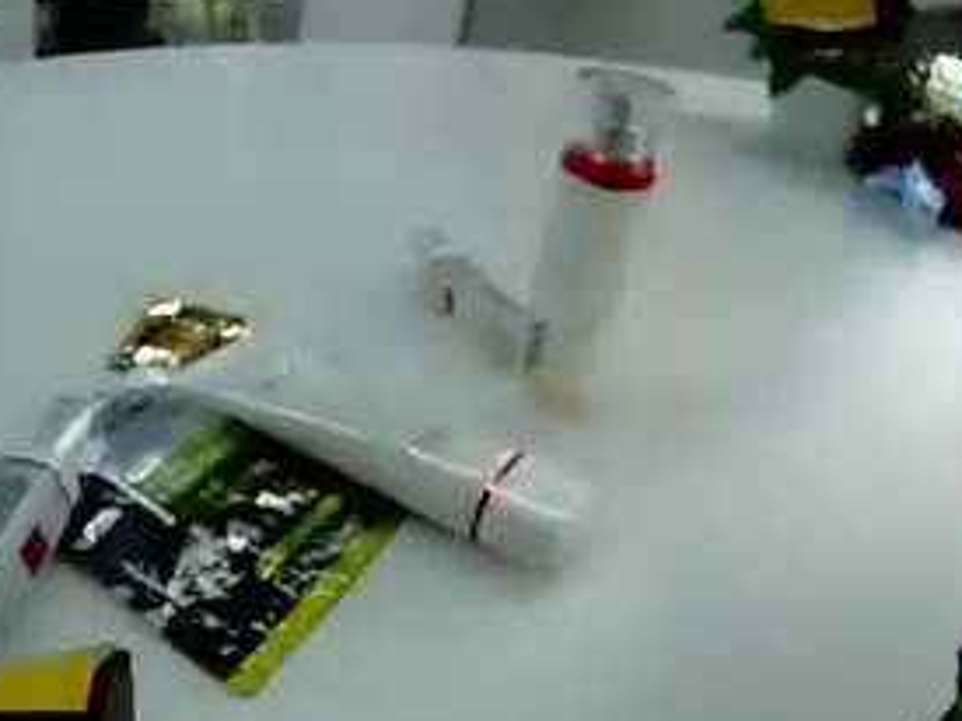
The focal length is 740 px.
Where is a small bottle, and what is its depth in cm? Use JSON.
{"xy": [610, 176], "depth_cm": 32.0}
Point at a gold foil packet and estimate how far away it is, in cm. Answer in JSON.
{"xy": [176, 334], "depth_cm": 36.2}
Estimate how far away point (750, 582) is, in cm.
29.3
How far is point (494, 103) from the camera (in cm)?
92.4
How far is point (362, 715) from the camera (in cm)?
21.1
